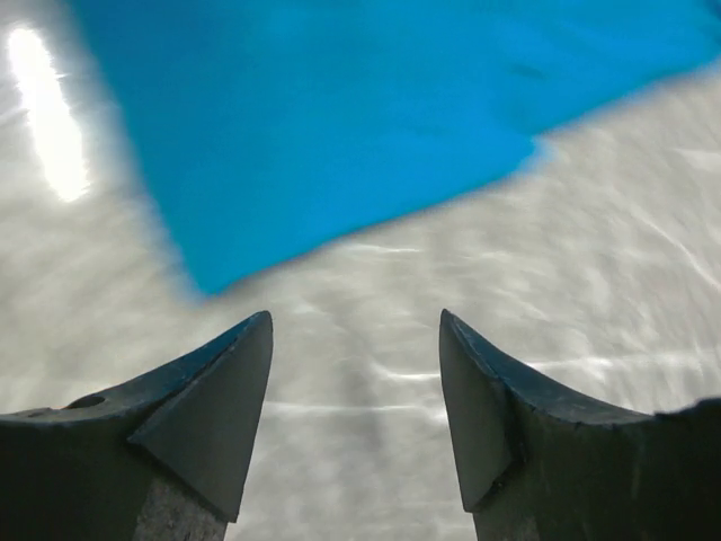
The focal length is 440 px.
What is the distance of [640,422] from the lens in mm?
41

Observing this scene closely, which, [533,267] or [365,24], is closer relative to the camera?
[365,24]

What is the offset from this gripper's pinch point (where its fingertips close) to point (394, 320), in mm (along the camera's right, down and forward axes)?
(21, 13, 119)

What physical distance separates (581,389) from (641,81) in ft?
0.69

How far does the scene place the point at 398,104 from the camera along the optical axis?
0.810 ft

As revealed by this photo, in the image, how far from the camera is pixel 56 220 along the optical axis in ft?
0.71

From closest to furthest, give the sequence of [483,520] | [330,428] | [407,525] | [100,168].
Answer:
[483,520] < [100,168] < [330,428] < [407,525]

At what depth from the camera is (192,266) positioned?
0.23m

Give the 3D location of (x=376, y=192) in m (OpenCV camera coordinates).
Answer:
(0.004, -0.043, 0.253)

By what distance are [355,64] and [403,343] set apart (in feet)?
0.53

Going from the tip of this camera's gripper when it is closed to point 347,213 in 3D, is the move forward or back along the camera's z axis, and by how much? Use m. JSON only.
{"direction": "forward", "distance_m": 0.101}

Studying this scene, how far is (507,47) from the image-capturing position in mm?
256

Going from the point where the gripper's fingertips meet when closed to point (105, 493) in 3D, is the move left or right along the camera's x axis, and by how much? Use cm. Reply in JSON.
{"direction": "left", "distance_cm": 3.1}

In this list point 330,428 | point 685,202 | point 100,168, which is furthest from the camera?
point 685,202

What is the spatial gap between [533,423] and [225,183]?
0.674ft

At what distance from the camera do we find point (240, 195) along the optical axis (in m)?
0.23

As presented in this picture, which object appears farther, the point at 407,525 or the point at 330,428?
the point at 407,525

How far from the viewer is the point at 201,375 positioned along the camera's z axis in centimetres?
9.2

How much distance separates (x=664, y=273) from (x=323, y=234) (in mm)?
249

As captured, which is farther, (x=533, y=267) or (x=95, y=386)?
(x=533, y=267)

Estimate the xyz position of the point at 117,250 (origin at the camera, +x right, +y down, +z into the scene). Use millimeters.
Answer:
(-129, -9, 225)

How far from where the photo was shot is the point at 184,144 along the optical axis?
0.22m

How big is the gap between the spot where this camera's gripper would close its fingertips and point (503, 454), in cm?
7.9

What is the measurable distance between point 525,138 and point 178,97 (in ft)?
0.65

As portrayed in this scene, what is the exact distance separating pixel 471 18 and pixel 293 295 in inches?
7.36

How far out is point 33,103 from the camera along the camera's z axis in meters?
0.21

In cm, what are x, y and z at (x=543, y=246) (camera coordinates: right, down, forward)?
(11.4, -1.4, 28.9)
